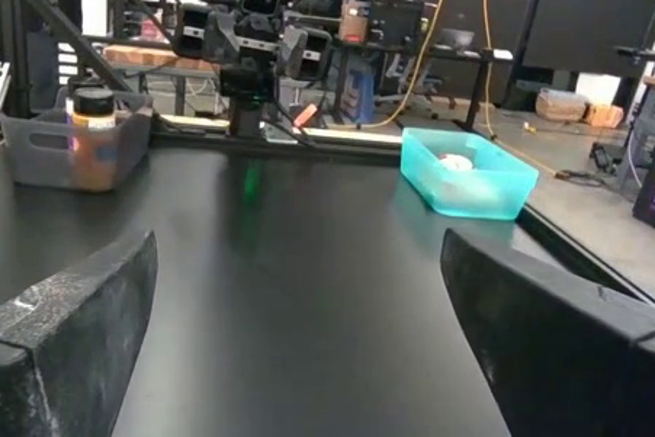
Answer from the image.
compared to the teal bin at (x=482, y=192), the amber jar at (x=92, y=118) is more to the left in this shot.
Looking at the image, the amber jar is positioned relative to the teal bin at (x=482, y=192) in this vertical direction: up.
